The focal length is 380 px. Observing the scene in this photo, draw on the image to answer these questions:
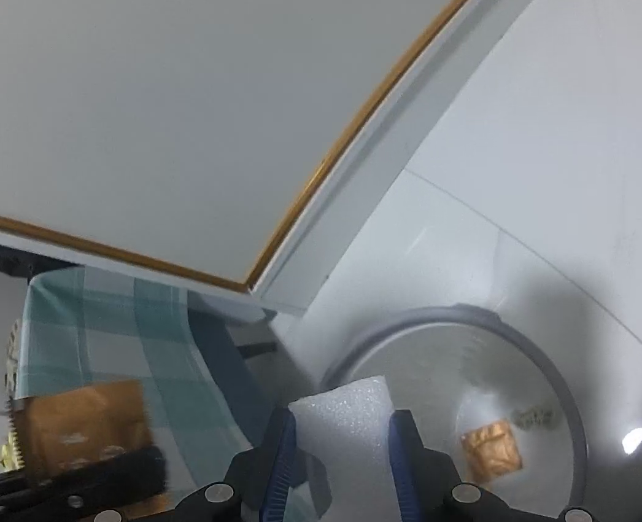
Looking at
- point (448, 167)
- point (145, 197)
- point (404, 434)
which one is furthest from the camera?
point (448, 167)

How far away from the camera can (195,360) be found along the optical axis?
1.523 feet

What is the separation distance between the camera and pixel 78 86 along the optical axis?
297 mm

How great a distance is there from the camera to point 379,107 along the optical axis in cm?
49.6

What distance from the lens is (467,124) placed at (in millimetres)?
531

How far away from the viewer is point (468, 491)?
0.220ft

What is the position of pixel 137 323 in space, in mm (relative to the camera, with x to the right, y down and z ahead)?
(-244, 75, 453)

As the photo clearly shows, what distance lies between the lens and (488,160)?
1.611 feet

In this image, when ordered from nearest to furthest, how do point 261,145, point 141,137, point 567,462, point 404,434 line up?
point 404,434 < point 567,462 < point 141,137 < point 261,145

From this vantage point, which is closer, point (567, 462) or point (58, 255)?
point (567, 462)

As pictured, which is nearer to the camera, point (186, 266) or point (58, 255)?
point (58, 255)

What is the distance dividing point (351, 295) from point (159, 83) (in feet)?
1.352

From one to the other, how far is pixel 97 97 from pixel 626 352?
2.024 ft

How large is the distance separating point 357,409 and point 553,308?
1.190 feet

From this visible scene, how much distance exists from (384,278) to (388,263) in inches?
0.94

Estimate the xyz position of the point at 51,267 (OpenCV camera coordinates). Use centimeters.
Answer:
(-42.6, -0.9, 48.9)

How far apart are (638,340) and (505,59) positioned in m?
0.472

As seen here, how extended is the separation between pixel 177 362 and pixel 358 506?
1.267 feet

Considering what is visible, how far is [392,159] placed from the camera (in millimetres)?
568

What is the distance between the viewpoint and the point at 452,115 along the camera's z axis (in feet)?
1.822

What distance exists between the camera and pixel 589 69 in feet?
1.329

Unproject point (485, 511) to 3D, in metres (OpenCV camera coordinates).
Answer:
(0.034, 0.051, 0.060)

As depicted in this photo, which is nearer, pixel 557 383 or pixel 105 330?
pixel 557 383
